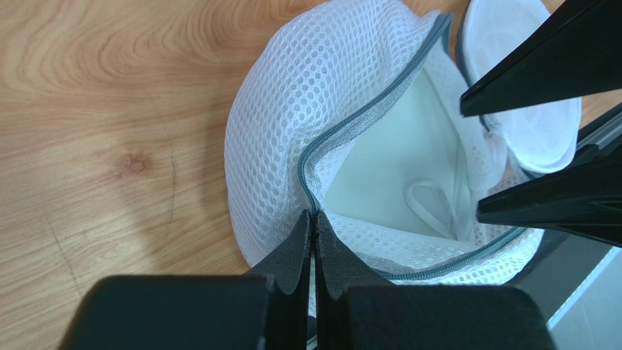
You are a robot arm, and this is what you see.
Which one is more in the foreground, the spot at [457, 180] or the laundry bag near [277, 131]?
laundry bag near [277, 131]
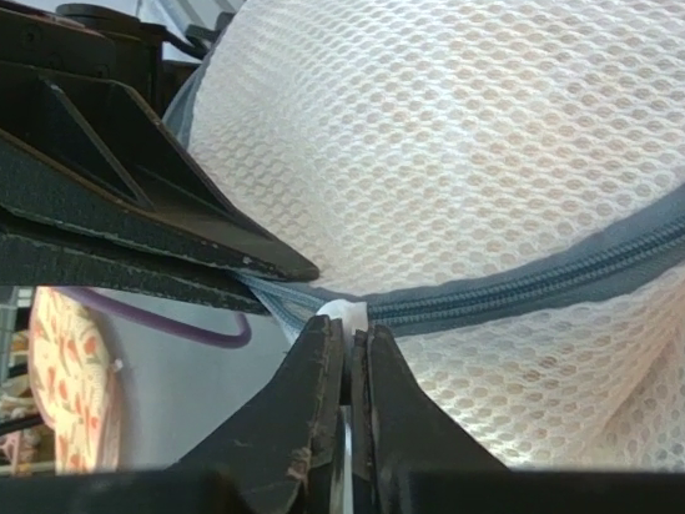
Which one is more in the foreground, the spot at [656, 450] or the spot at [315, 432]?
spot at [315, 432]
